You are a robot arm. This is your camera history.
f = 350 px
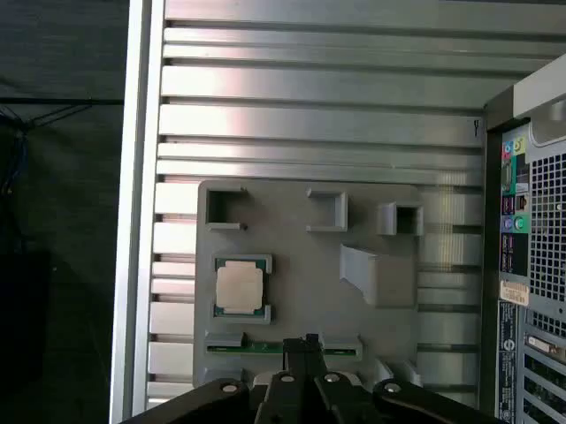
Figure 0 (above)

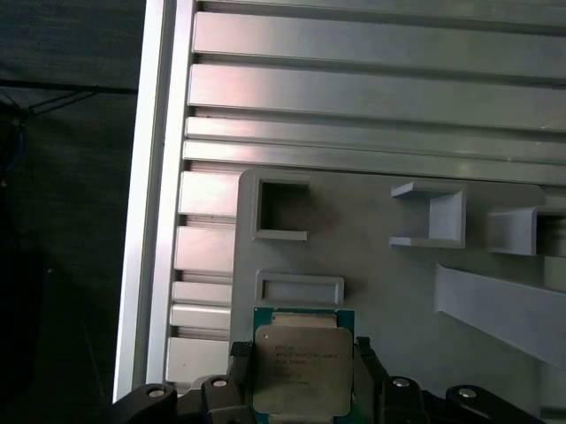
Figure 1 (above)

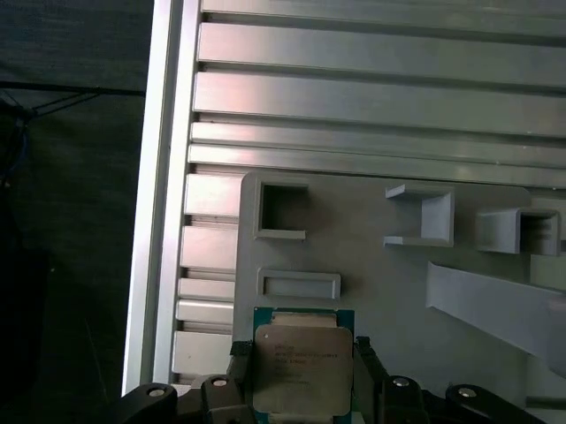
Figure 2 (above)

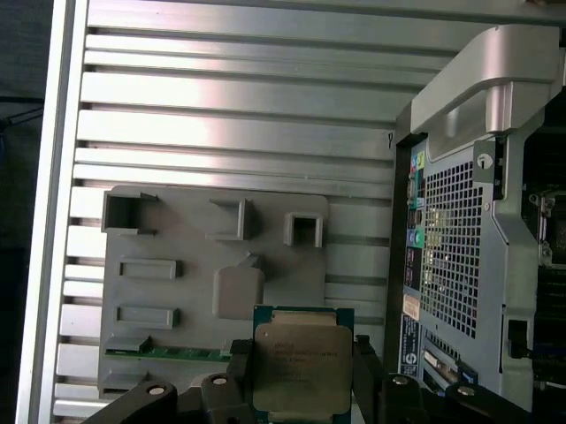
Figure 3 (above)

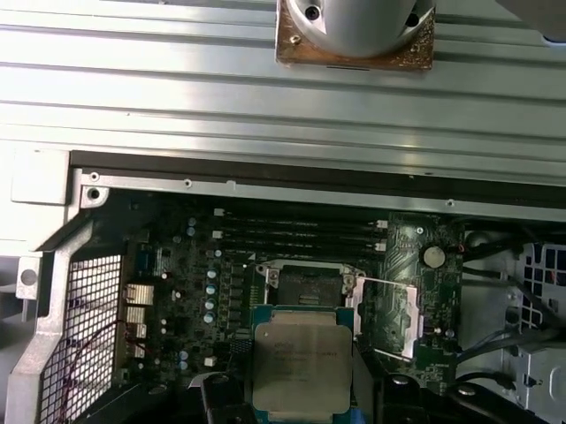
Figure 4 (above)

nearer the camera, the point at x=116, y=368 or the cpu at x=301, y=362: the cpu at x=301, y=362
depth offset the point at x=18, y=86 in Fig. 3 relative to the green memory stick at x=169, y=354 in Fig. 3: 934 mm
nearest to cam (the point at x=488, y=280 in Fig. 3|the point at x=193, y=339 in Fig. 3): the point at x=488, y=280 in Fig. 3
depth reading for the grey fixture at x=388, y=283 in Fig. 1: 244 mm
